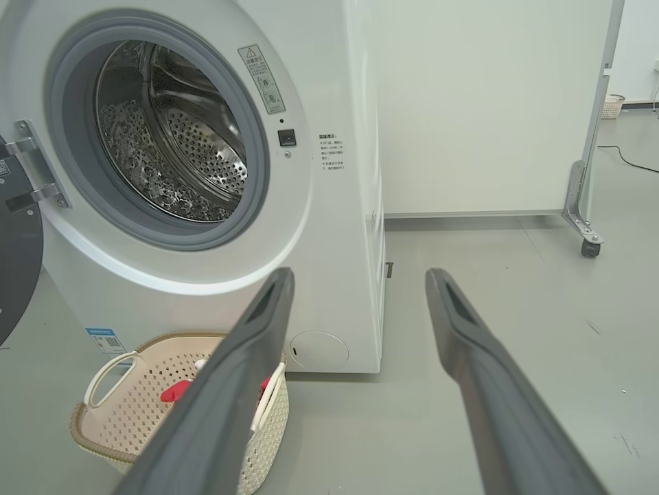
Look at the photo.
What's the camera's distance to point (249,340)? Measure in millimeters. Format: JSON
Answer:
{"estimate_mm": 78}
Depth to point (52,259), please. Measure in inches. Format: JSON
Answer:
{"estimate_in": 22.9}
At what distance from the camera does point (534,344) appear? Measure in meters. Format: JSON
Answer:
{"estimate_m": 0.649}
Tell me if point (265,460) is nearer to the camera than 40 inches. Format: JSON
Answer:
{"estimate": true}
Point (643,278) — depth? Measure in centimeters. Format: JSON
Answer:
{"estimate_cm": 78.0}
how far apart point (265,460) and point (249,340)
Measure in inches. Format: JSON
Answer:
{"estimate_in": 18.9}
